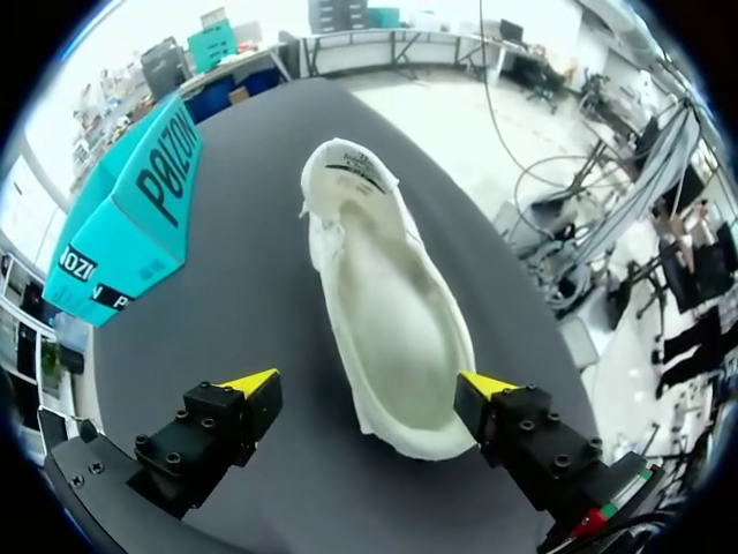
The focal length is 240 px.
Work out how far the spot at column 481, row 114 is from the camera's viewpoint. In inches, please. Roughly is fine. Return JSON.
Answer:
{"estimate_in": 71}
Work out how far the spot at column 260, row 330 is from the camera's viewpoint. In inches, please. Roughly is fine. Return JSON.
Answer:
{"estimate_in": 9}
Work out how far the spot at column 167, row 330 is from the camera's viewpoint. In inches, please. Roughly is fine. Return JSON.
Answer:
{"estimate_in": 9}
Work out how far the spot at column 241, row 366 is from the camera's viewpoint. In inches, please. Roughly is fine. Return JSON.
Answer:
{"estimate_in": 8}
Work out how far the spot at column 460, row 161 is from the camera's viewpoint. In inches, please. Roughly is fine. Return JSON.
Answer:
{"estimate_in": 58}
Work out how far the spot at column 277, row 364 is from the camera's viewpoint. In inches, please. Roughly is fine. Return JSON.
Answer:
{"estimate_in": 9}
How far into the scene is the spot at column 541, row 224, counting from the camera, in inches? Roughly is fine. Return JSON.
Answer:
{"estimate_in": 31}
